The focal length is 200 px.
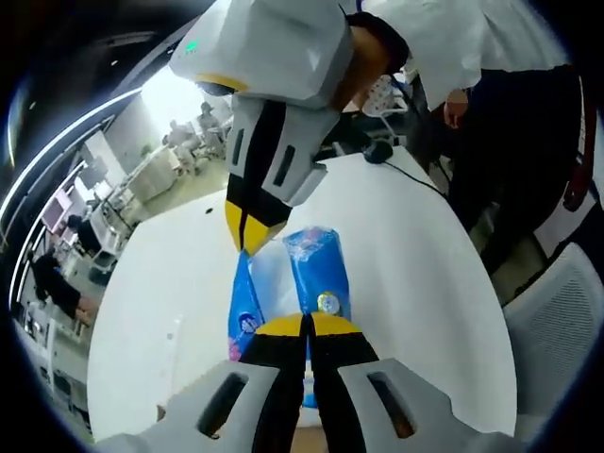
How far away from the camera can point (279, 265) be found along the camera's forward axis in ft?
0.492

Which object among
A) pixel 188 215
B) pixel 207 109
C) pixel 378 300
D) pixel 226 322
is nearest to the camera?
pixel 378 300

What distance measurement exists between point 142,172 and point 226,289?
12.675 ft

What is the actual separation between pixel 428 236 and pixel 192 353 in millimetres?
474

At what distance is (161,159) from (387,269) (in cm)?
407.7

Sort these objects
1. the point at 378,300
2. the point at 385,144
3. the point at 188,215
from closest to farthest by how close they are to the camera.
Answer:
the point at 378,300, the point at 385,144, the point at 188,215

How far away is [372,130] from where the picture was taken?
1347mm

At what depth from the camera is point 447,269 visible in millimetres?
251

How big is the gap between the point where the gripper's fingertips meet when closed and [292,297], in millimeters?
13

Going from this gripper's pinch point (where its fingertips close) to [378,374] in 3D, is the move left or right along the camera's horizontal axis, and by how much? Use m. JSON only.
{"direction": "right", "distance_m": 0.027}

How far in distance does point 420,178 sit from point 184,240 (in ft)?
2.116

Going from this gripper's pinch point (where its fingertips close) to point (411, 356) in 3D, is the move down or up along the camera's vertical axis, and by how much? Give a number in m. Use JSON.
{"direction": "down", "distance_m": 0.118}

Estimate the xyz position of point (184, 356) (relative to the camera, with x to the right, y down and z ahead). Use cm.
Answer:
(-23.3, 24.4, 25.7)

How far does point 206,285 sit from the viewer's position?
36.2 cm

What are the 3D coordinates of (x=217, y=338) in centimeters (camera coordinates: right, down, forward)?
(-15.7, 19.4, 27.6)

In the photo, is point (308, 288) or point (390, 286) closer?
point (308, 288)

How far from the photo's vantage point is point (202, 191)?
8.064 feet

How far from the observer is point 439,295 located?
0.231m

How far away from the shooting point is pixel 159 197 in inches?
118.20

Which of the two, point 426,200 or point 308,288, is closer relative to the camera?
point 308,288

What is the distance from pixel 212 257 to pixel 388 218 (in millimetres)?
384

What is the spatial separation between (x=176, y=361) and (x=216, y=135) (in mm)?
3550

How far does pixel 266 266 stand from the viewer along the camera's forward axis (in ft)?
0.499

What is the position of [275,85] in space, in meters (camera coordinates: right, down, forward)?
(-0.014, -0.058, 0.068)

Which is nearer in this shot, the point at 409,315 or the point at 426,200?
the point at 409,315

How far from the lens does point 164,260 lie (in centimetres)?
46.3

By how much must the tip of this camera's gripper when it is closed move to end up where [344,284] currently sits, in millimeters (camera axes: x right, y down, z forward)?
(29, -7, 16)
